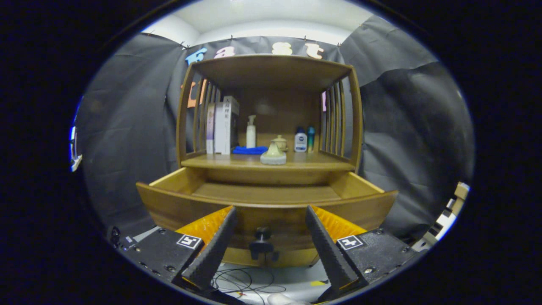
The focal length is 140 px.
> From the camera's point of view, is the pale lidded dish seen at x=273, y=156 more than 0.2 m away?
Yep.
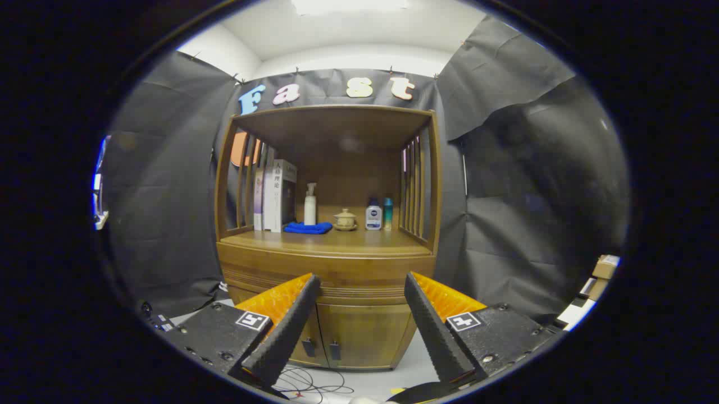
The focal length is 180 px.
> From the camera's point of view, is the wooden cabinet seen at x=359, y=331 more than 0.2 m away?
Yep.
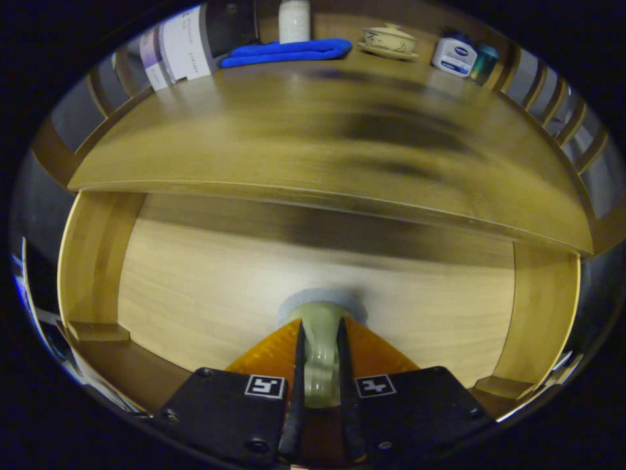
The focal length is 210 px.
> From the camera's point of view, is the drawer seen at x=198, y=270 more than 0.11 m away?
Yep.
